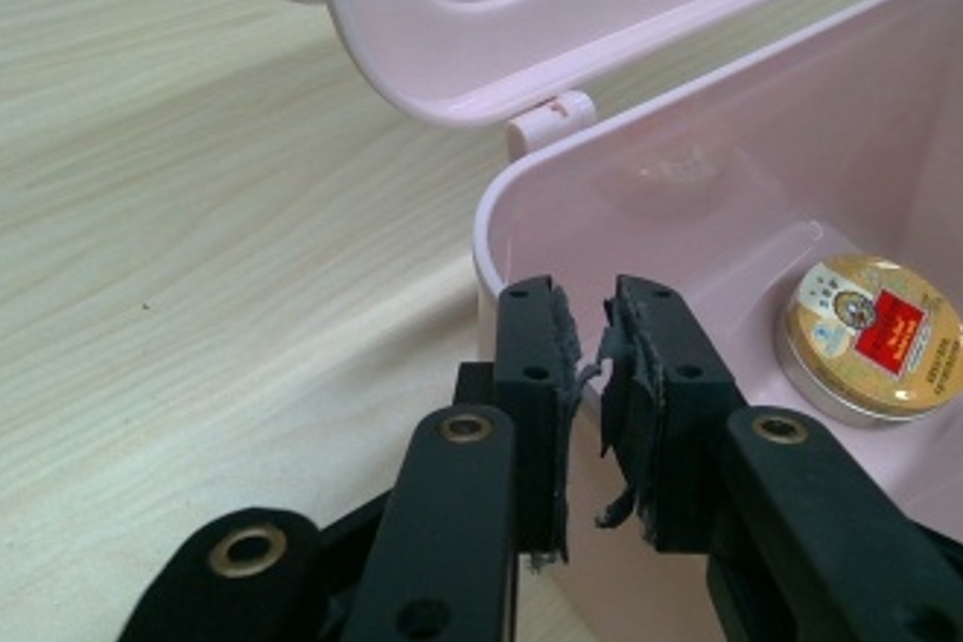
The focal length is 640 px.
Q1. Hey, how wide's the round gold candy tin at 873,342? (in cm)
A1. 7 cm.

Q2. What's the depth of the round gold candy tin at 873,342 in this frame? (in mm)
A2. 239 mm.

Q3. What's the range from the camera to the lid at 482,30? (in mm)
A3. 139 mm.

